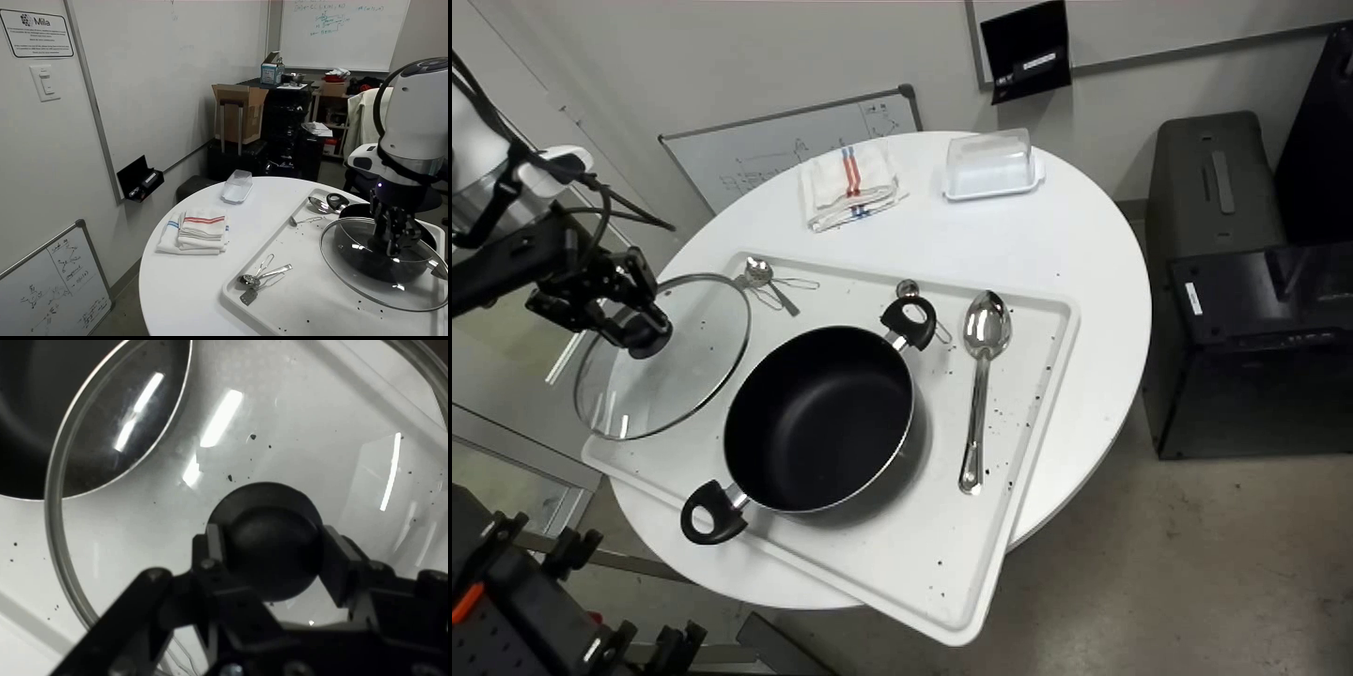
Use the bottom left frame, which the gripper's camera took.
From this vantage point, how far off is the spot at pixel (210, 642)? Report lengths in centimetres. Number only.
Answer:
11.0
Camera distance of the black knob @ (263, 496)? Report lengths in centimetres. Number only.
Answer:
16.9
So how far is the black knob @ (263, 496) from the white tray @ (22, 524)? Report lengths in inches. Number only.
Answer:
13.0
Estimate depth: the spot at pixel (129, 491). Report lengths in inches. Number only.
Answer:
14.8
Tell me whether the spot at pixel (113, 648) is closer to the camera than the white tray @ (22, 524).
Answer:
Yes
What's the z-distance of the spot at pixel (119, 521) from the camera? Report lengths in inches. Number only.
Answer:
15.0
